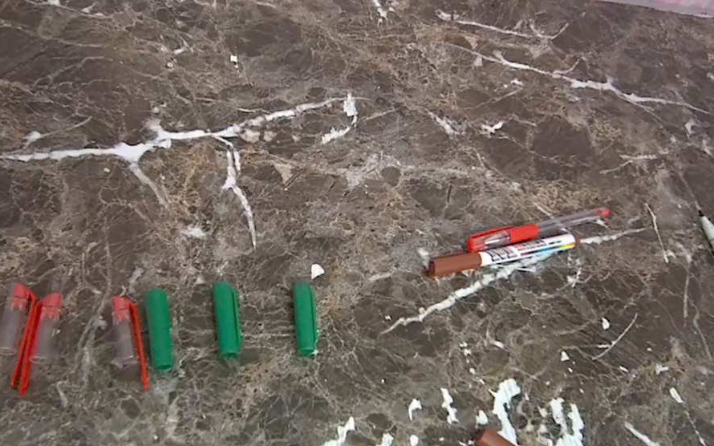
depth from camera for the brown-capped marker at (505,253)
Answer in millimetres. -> 412 mm.
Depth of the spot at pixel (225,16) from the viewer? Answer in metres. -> 0.434 m.
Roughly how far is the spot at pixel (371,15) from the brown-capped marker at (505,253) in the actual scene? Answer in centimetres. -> 23.6 cm.
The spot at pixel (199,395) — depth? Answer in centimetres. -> 29.6 cm.
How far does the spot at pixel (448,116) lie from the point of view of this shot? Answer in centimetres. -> 47.1 cm.
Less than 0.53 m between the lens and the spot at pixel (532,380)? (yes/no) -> Yes.
